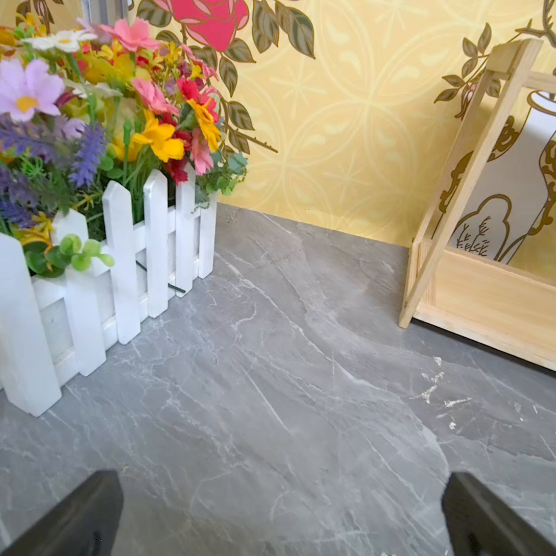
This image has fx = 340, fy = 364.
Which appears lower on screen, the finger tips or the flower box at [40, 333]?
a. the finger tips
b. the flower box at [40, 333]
a
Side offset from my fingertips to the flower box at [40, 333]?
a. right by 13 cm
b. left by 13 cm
b
